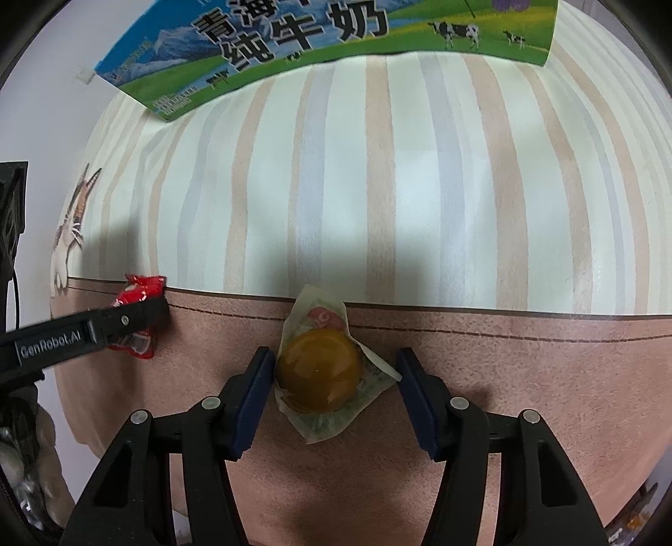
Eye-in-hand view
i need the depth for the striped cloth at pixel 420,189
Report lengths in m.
roughly 0.111 m
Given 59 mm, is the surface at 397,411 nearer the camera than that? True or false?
false
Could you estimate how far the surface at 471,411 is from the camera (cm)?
roughly 6.3 cm
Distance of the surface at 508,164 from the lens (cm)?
roughly 9.9 cm
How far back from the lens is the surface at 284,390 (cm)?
roughly 9.8 cm
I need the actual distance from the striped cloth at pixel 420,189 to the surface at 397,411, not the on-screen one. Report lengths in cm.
roughly 10.6 cm
